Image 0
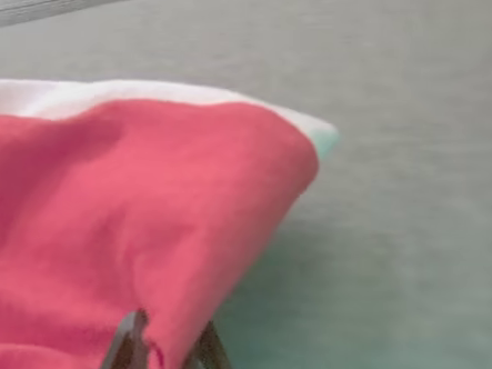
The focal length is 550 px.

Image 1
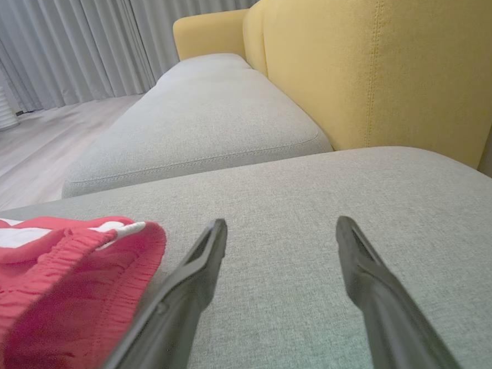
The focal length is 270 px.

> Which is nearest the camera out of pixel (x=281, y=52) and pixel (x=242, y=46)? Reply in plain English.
Pixel (x=281, y=52), by the look of it.
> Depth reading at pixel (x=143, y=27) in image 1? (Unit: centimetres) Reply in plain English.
Looks like 321.5 cm.
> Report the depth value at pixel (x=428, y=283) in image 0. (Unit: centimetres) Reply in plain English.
Its depth is about 13.3 cm.
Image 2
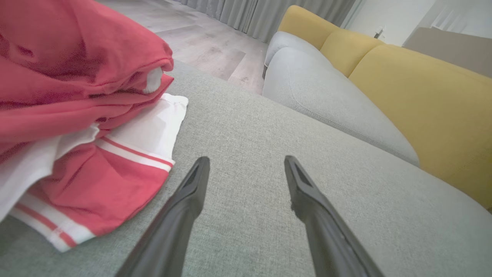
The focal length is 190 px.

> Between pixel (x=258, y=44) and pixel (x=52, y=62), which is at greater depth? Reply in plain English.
My answer is pixel (x=258, y=44).
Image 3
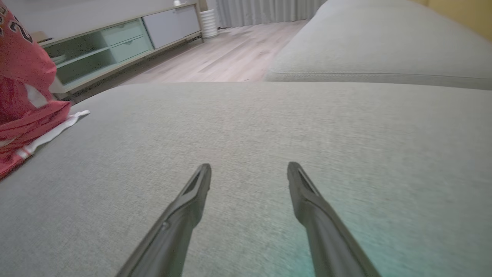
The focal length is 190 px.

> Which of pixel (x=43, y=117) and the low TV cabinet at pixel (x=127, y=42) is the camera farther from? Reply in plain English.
The farther one is the low TV cabinet at pixel (x=127, y=42).
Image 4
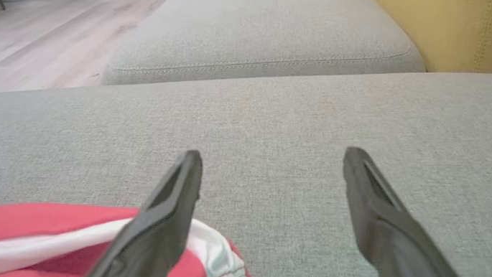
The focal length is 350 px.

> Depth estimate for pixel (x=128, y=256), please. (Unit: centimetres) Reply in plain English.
Depth: 7.2 cm.
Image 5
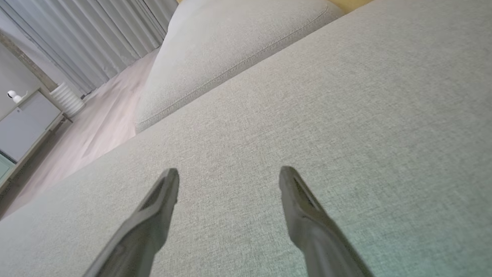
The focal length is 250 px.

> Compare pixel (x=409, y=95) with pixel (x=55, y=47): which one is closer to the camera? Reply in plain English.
Pixel (x=409, y=95), I think.
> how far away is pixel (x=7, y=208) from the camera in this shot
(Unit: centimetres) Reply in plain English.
Roughly 171.0 cm.
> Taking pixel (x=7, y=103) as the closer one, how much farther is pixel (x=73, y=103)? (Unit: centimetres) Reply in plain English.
Roughly 50.7 cm.
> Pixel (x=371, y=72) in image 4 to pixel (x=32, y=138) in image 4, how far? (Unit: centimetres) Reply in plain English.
~45.8 cm
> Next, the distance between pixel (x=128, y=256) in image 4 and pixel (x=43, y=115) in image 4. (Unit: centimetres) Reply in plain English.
Close to 34.2 cm.
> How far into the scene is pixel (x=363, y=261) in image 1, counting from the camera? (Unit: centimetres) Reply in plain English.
About 7.8 cm from the camera.
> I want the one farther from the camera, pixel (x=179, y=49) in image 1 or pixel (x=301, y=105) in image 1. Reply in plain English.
Pixel (x=179, y=49) in image 1 is further.
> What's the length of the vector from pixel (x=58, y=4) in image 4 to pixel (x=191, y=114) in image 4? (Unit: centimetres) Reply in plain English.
I get 288.4 cm.
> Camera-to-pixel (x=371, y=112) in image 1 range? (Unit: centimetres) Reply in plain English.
It's roughly 49.1 cm from the lens.
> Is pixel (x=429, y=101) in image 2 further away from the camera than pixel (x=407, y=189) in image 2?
yes
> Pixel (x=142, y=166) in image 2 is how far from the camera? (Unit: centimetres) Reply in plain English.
I'd say 15.1 cm.
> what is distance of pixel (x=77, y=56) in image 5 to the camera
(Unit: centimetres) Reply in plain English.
Close to 337.1 cm.
